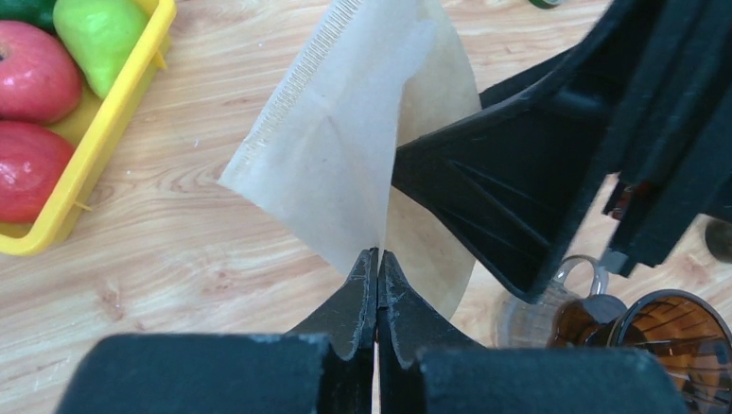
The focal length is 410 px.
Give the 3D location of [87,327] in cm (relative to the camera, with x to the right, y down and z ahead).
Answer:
(-23.4, 10.2, 34.8)

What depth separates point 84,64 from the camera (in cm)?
34.7

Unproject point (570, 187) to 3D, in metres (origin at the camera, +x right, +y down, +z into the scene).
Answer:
(0.058, -0.005, 0.113)

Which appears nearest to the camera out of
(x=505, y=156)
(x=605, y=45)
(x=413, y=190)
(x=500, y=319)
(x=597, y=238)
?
(x=605, y=45)

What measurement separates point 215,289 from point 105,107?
0.17 meters

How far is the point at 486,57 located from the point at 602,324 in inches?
13.06

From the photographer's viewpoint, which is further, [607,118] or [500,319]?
[500,319]

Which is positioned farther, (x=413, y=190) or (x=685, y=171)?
(x=413, y=190)

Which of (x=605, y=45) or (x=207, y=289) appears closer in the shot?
(x=605, y=45)

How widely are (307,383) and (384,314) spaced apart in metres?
0.06

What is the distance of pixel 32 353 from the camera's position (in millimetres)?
337

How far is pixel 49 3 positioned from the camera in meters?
0.35

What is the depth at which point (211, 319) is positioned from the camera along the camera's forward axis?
0.37m

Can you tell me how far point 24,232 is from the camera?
0.33m

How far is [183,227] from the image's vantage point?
38.1cm

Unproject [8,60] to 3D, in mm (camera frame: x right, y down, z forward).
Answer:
(-266, -109, 313)

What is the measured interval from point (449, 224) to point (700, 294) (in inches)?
20.25

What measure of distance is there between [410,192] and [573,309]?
239 millimetres

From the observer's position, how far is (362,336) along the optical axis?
0.08 m

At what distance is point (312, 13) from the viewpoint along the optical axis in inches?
17.86

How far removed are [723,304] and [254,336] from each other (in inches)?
25.56

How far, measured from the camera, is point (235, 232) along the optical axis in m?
0.39

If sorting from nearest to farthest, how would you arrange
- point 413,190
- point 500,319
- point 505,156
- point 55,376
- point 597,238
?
point 505,156 < point 413,190 < point 55,376 < point 500,319 < point 597,238
